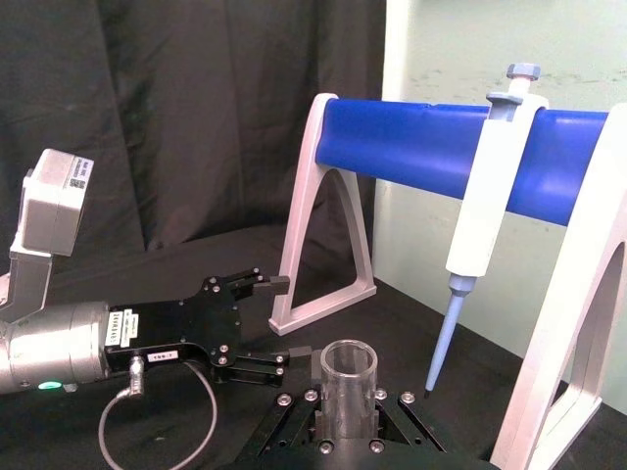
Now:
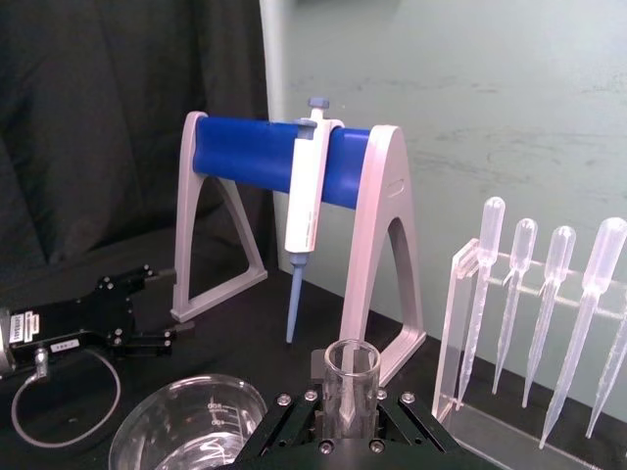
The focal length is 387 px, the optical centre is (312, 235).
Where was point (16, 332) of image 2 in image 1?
[113, 333]
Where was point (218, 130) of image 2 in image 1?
[354, 114]
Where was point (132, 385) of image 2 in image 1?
[227, 408]
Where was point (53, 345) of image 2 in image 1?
[150, 354]
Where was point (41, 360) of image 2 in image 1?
[136, 372]
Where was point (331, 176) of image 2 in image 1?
[527, 176]
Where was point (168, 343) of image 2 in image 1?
[280, 371]
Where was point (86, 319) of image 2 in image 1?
[189, 328]
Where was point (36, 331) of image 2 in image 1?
[134, 335]
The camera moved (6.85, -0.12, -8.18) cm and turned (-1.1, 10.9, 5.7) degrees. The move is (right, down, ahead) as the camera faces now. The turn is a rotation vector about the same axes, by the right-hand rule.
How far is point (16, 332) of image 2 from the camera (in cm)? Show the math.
In image 1: (113, 333)
Lens distortion: small
Corrected for the turn = (113, 333) rotated by (1.1, -10.9, -5.7) degrees = (22, 362)
Shift in y = 362 - 332 = 30 px
Pixels from centre = 362 - 235 = 127 px
Depth = (focal length * move down - pixels from centre * move ahead) / shift = (387 * (-0.12) - 127 * (-8.18)) / 30 = (-46.44 - (-1038.86)) / 30 = 992.42 / 30 = 33.1 cm
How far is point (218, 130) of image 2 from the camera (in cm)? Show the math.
In image 1: (354, 114)
Lens distortion: small
Corrected for the turn = (354, 114) rotated by (1.1, -10.9, -5.7) degrees = (268, 106)
Shift in x = 268 - 218 = 50 px
Pixels from centre = 268 - 312 = -44 px
Depth = (focal length * move right - pixels from centre * move ahead) / shift = (387 * 6.85 - (-44) * (-8.18)) / 50 = (2650.95 - 359.92) / 50 = 2291.03 / 50 = 45.8 cm
